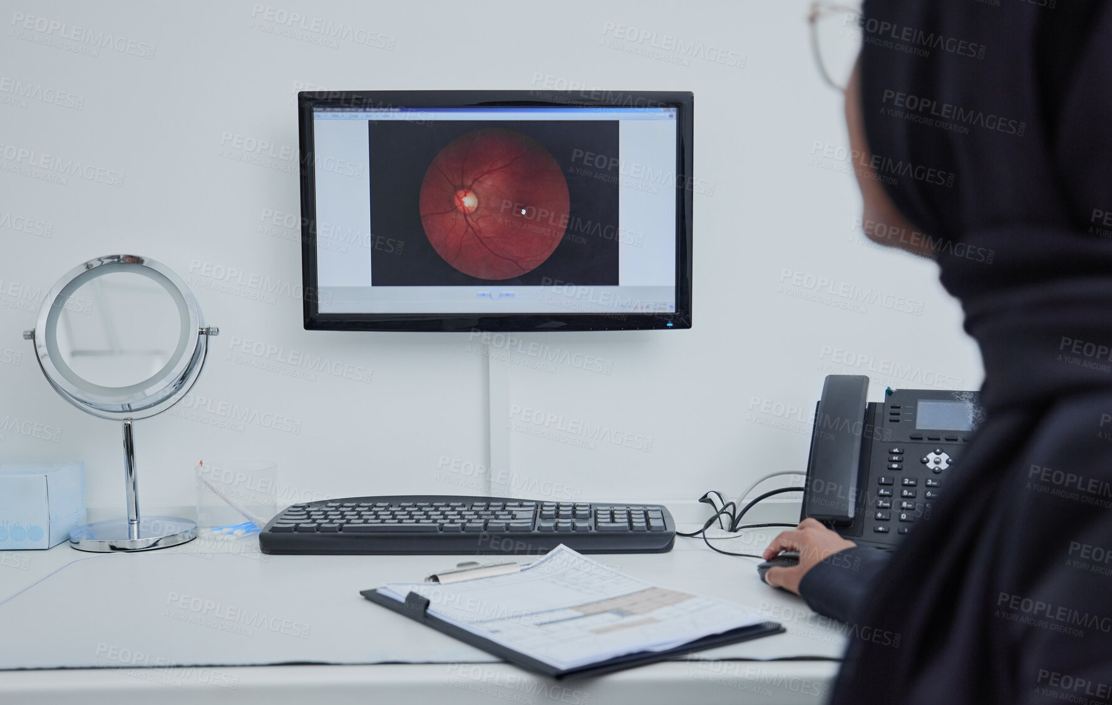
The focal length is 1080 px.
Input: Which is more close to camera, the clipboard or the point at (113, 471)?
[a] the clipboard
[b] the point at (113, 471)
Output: a
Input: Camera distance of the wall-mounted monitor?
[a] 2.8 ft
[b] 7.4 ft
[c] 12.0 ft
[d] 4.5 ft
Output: d
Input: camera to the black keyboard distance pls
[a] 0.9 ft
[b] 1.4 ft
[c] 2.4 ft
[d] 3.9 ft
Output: d
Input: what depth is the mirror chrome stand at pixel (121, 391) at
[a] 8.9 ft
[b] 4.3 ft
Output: b
